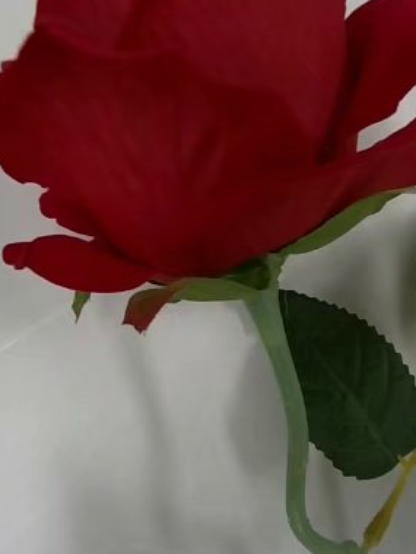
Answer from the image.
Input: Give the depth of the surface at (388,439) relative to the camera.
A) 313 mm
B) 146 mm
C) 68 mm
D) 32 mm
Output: B) 146 mm
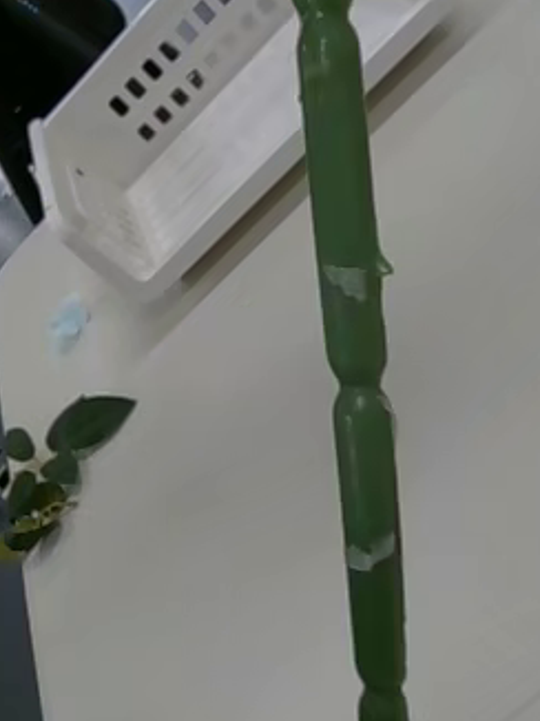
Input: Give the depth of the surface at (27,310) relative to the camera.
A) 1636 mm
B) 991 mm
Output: B) 991 mm
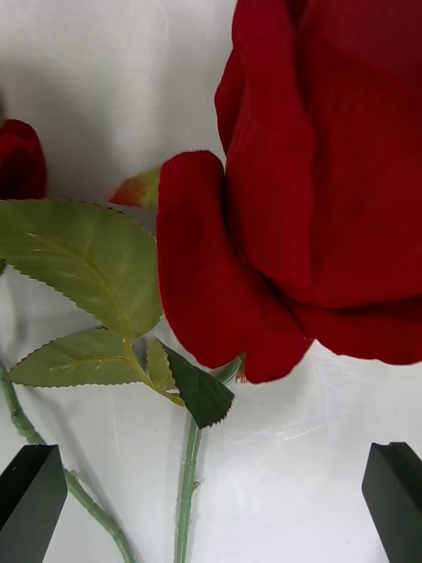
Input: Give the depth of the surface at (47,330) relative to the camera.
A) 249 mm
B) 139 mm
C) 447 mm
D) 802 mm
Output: B) 139 mm
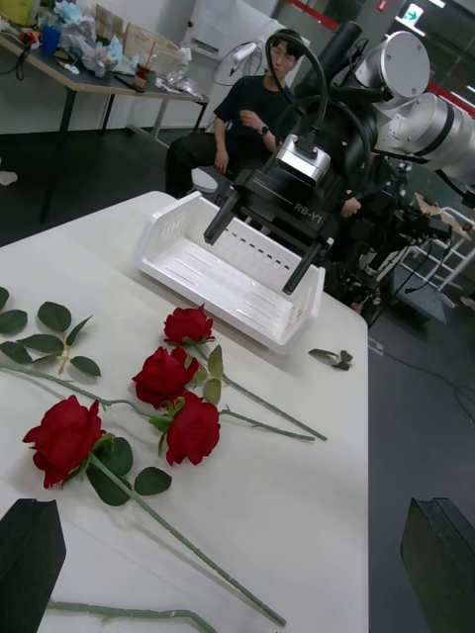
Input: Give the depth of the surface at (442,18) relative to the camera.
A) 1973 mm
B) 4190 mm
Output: B) 4190 mm
